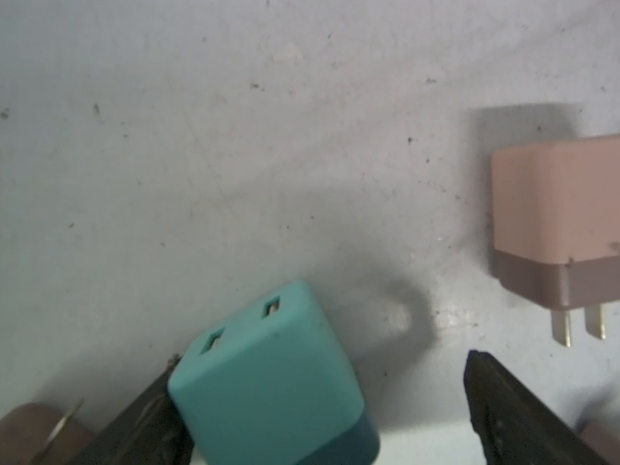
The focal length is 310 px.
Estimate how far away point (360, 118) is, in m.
0.095
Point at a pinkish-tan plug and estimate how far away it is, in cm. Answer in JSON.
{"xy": [574, 210], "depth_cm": 8.4}
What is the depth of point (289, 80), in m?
0.091
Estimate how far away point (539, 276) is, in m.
0.088
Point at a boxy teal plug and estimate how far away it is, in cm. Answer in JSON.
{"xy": [270, 386], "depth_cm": 7.0}
